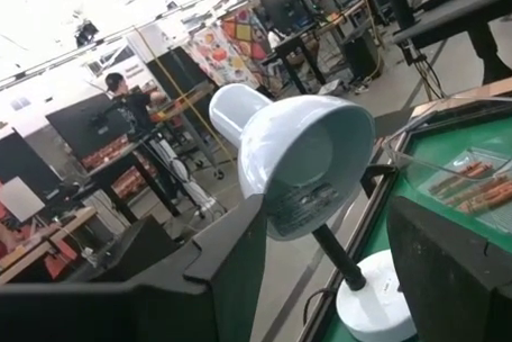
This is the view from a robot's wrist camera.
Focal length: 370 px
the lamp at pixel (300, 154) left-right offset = left 0.7 centimeters
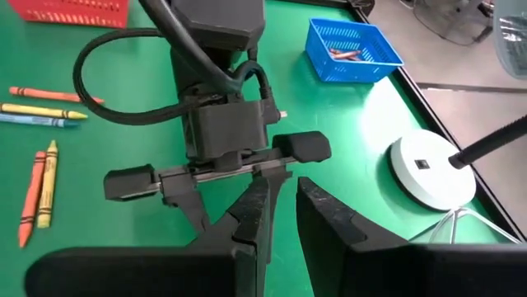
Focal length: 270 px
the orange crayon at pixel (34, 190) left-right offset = left 22.2 centimeters
